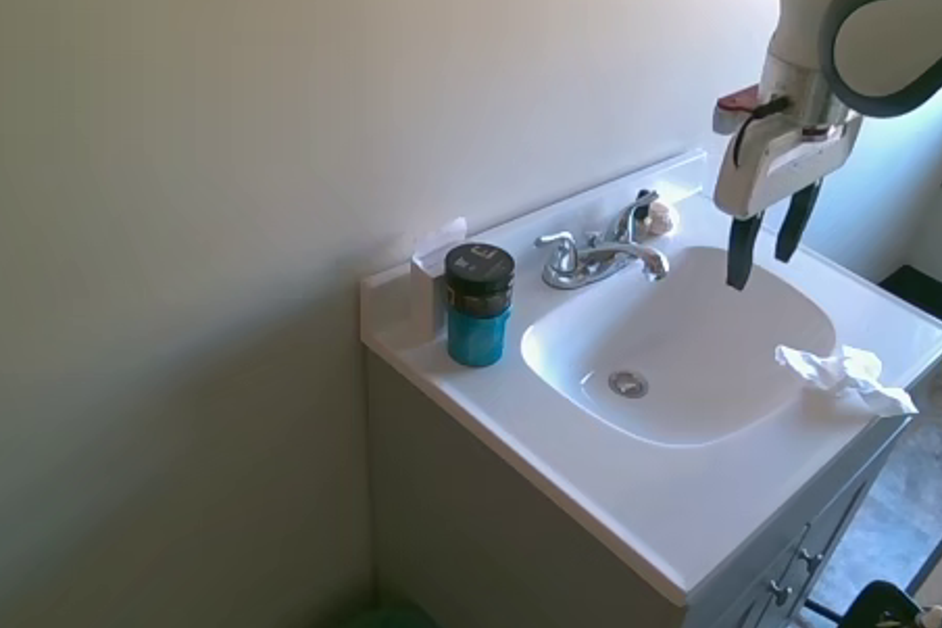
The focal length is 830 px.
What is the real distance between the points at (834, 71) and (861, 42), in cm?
3.1
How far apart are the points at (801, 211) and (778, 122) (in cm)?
14.5
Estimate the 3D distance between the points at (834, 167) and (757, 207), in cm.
13.2
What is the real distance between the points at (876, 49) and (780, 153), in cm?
16.6
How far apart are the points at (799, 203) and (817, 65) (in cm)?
17.8
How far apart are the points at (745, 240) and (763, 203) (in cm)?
5.2
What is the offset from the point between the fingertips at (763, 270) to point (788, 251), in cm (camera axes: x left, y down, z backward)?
-3.1, -2.3, -1.6
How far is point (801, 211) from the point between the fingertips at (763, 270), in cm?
6.9
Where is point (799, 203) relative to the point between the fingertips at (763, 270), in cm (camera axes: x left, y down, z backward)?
-3.2, -6.6, 1.8
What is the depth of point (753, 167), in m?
0.710
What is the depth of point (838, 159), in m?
0.820
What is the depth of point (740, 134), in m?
0.697
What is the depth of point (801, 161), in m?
0.765
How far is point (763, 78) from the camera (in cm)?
73.6
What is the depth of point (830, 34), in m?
0.600
